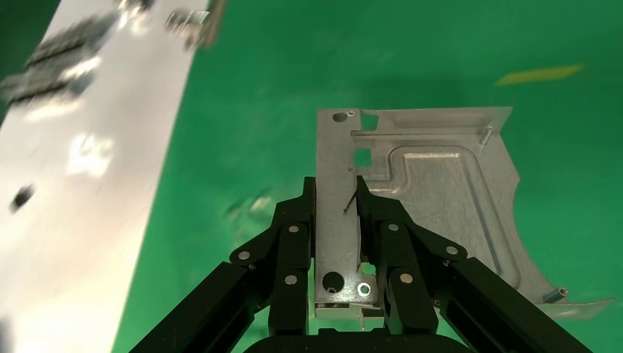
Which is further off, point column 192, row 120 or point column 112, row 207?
point column 112, row 207
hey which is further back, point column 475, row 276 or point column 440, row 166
point column 440, row 166
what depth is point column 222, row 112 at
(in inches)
13 inches
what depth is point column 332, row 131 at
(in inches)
7 inches
